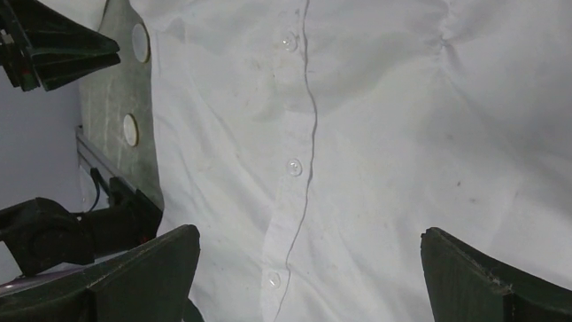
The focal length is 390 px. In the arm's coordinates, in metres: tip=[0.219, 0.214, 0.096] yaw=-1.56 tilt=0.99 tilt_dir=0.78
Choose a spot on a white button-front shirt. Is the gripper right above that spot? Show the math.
White button-front shirt: pixel (387, 106)
Going straight down, the gripper lands at: (420, 199)
Error right in the image ≈ -0.021 m
Error up in the image ≈ 0.047 m
Image right, in the arm's axes = (cos(yaw), sin(yaw)) = (cos(-1.56), sin(-1.56)) = (0.011, -1.000)
Image up, in the arm's axes = (-sin(yaw), cos(yaw)) = (1.000, 0.011)
Move = error right × image right + error up × image up = -0.021 × (0.011, -1.000) + 0.047 × (1.000, 0.011) = (0.047, 0.022) m
Target = tip + move = (0.219, 0.214) + (0.047, 0.022) = (0.266, 0.236) m
Distance to move = √(0.047² + 0.022²) = 0.052 m
Lined up (within 0.02 m)? 0.052 ≥ 0.02, so no
